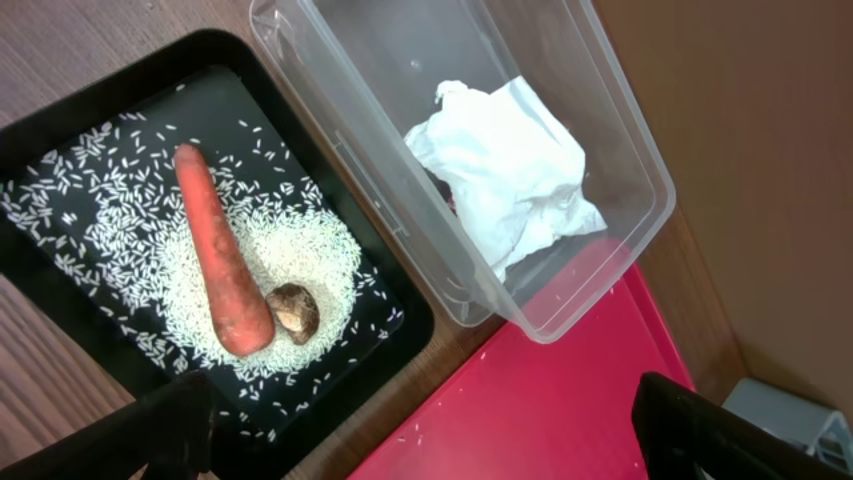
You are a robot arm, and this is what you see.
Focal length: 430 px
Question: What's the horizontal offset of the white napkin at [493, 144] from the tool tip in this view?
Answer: 2.1 in to the right

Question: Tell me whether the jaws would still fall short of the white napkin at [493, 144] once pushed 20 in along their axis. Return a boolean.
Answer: False

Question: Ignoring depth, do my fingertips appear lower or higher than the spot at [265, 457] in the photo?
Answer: Higher

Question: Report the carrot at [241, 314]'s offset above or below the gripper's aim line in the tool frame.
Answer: 3.7 in down

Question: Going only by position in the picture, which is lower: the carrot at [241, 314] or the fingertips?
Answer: The fingertips

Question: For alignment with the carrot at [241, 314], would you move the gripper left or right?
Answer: Left

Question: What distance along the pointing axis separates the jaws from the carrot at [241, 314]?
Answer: About 6.4 in

